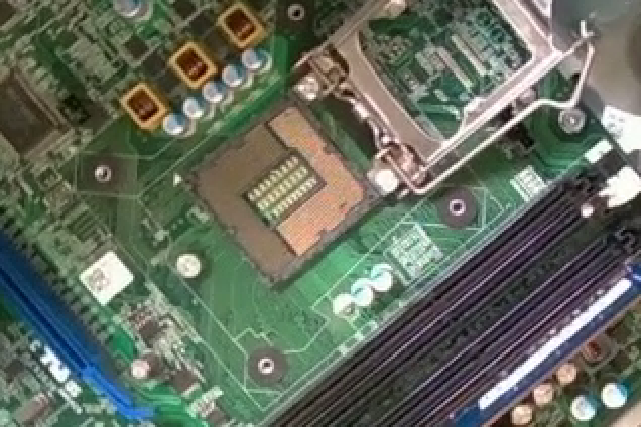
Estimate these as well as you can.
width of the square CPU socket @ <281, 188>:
0.039m.
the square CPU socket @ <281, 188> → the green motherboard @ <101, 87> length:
0.060m.
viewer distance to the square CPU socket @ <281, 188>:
0.237m.
